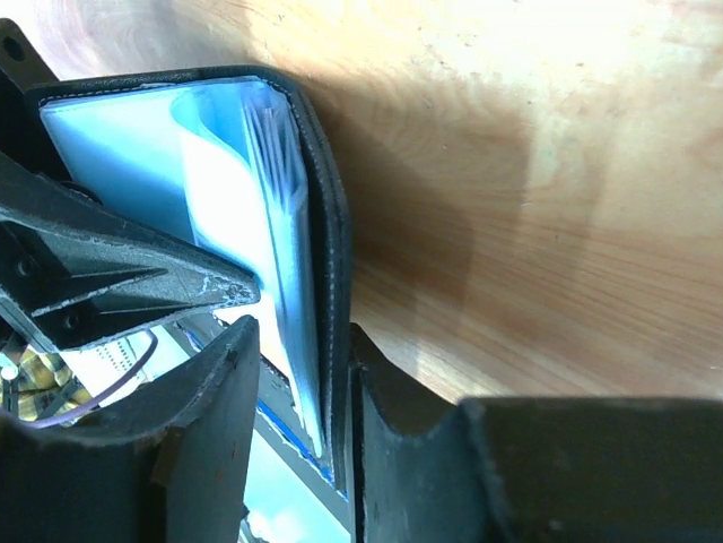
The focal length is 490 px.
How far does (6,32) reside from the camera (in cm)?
14.7

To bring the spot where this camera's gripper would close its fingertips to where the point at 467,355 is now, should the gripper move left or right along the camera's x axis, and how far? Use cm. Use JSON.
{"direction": "right", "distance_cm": 4.9}

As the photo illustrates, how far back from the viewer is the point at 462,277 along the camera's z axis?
0.12 m

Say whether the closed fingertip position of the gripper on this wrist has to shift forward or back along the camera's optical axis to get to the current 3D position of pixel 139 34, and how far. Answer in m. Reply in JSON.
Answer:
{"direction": "forward", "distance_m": 0.044}

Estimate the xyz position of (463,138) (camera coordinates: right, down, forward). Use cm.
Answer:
(2.1, -2.7, 10.1)

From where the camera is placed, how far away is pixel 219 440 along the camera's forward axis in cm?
8.5

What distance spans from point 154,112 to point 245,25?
0.04 metres

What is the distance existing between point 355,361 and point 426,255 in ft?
0.13

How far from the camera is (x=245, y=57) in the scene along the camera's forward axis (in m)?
0.14

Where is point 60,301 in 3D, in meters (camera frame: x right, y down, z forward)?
(-0.105, 0.011, 0.160)

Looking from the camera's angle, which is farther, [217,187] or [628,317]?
[217,187]

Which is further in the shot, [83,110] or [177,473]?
[83,110]

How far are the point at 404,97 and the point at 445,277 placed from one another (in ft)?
0.15

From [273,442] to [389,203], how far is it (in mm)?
283

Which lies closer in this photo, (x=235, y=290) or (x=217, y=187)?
(x=217, y=187)

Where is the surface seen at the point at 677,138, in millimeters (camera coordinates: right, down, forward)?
(46, -19, 74)

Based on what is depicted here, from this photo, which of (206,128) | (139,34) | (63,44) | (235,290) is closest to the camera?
(206,128)

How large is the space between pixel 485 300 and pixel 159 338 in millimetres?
463

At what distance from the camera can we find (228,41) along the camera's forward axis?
0.480 ft

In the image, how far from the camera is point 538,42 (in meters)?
0.08

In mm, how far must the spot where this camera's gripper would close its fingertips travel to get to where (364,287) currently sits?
26

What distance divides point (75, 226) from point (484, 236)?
0.12 metres

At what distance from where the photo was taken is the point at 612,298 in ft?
0.31

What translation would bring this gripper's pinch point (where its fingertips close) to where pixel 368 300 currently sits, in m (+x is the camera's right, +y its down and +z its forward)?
(0.022, -0.008, 0.014)

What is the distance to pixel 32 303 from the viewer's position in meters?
0.16

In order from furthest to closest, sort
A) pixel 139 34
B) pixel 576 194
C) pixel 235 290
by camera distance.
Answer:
1. pixel 139 34
2. pixel 235 290
3. pixel 576 194

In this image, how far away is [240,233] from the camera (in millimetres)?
148
